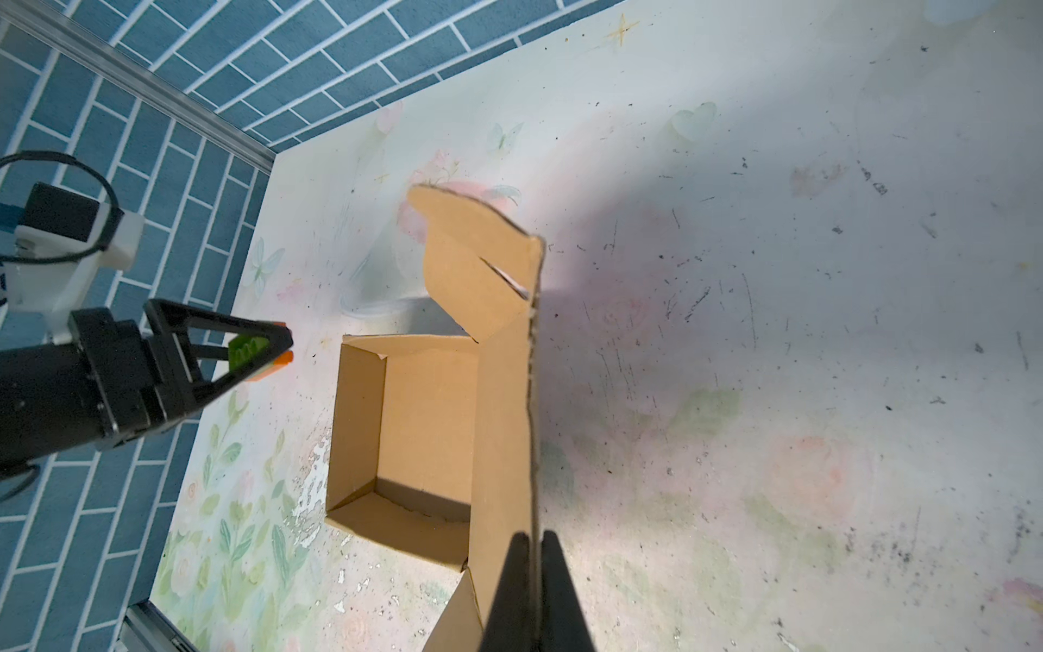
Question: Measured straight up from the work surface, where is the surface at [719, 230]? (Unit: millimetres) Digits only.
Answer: 0

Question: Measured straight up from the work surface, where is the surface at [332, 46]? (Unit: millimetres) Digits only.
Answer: 83

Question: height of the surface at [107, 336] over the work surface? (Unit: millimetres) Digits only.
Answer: 218

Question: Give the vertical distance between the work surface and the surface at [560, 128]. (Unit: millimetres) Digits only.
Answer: 0

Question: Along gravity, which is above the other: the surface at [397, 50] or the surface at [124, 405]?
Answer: surface at [124, 405]

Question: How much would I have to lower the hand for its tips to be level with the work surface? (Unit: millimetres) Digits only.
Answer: 186

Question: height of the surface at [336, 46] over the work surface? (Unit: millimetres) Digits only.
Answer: 81

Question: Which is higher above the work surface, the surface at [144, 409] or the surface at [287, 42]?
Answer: surface at [144, 409]

